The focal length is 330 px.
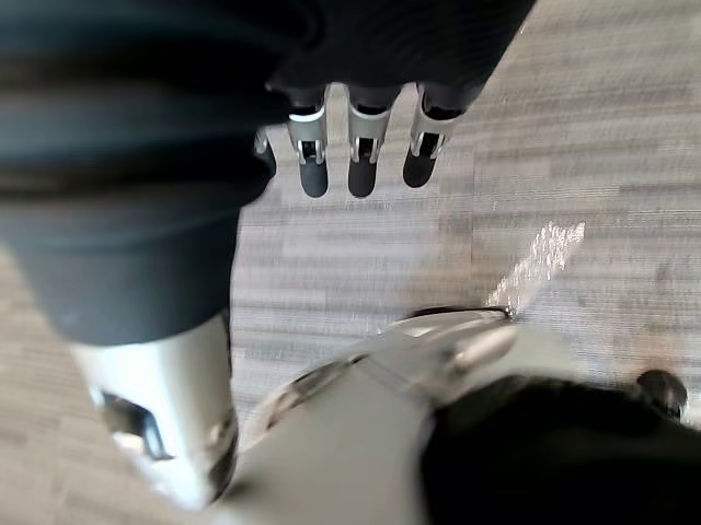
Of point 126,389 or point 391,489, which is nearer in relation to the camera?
point 126,389

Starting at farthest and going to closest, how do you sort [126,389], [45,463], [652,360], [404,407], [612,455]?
[45,463], [652,360], [404,407], [612,455], [126,389]

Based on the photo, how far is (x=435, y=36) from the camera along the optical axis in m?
0.06

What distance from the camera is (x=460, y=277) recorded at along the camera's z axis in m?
0.57

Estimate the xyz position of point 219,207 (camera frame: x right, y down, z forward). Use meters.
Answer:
(-0.018, -0.010, 0.048)

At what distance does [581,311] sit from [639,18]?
476 millimetres

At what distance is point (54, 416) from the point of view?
856mm

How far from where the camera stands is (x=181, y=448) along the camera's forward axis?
0.07 meters

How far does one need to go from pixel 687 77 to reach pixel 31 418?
1592 mm

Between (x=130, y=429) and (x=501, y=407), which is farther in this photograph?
(x=501, y=407)

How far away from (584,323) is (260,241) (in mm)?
601

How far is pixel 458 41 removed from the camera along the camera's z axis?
0.07 metres

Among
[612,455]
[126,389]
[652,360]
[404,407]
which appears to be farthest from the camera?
[652,360]

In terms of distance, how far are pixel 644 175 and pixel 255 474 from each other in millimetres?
676

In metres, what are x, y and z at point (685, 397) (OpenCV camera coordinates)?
(0.495, 0.178, 0.466)

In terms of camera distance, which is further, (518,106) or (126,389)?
(518,106)

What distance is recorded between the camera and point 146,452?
0.205ft

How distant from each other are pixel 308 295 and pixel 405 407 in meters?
0.54

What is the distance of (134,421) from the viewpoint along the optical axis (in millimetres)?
60

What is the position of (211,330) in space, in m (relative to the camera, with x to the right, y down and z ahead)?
(-0.025, 0.011, 0.064)

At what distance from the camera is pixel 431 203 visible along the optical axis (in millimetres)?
599

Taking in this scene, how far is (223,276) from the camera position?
0.199 feet

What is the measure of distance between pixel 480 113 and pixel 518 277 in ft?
0.96
